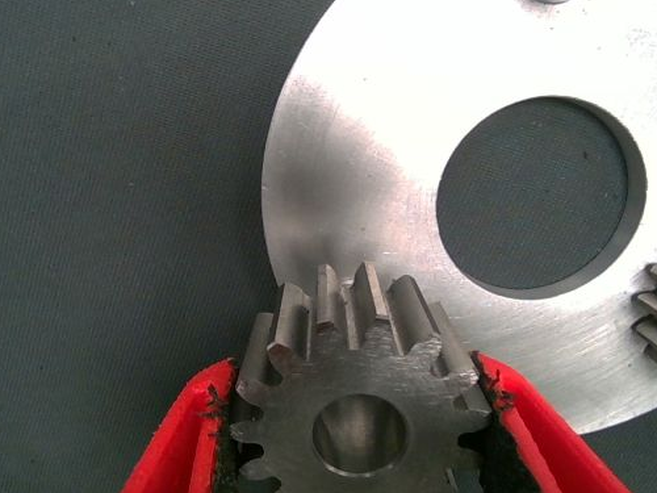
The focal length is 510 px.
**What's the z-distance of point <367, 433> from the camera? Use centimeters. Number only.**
8.5

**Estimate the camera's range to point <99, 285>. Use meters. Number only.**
0.129

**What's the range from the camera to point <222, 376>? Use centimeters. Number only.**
8.2

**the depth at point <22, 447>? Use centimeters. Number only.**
14.2

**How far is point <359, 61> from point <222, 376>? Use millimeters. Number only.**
71

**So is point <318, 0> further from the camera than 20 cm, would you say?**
No.

